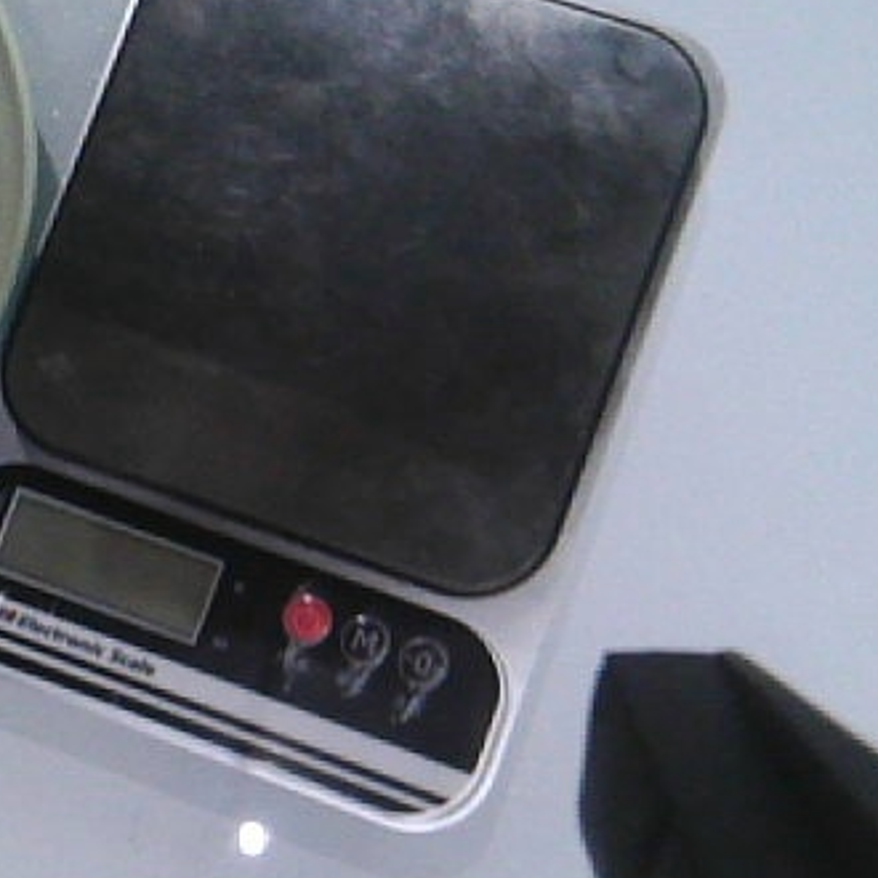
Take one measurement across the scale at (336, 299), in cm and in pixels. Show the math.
Actual size: about 13.6 cm
Opposite edges: (40, 253), (588, 451)
Size in the image = sqrt((588 - 40)^2 + (451 - 253)^2) = 583 px
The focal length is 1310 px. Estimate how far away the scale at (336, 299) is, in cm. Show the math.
Distance from the camera = focal length * actual size / size in the image = 1310 * 13.6 / 583 = 30.6 cm
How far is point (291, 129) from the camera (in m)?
0.31
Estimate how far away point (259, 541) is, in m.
0.32
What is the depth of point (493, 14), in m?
0.31
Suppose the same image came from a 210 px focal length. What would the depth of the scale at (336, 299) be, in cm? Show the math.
Distance from the camera = focal length * actual size / size in the image = 210 * 13.6 / 583 = 4.9 cm
